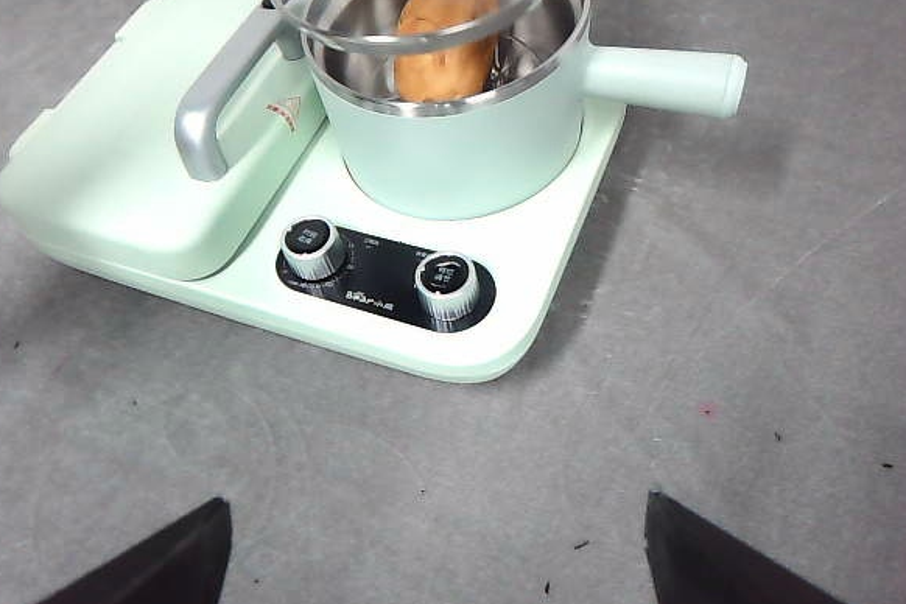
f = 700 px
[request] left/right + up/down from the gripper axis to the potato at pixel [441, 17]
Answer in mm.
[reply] Shift 2 millimetres right and 102 millimetres up.
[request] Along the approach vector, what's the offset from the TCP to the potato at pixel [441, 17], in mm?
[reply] About 317 millimetres, forward only.
